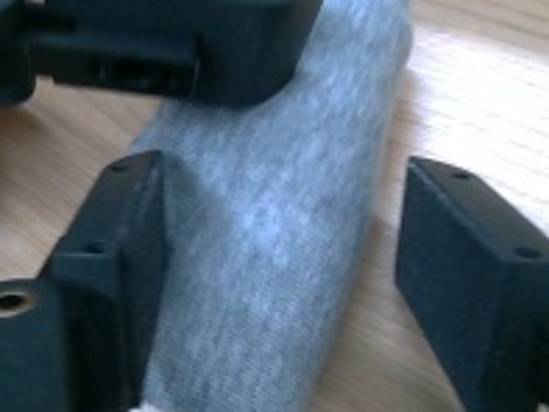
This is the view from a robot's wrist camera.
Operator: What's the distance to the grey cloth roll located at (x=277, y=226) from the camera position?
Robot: It's about 8.9 cm away.
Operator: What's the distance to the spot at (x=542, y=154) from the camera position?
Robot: It's about 11.4 cm away.
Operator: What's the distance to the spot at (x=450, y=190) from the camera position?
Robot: It's about 8.2 cm away.
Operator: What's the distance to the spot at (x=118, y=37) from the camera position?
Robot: It's about 8.4 cm away.
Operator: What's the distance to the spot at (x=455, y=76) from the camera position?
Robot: It's about 12.4 cm away.
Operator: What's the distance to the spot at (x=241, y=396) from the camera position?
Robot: It's about 8.6 cm away.
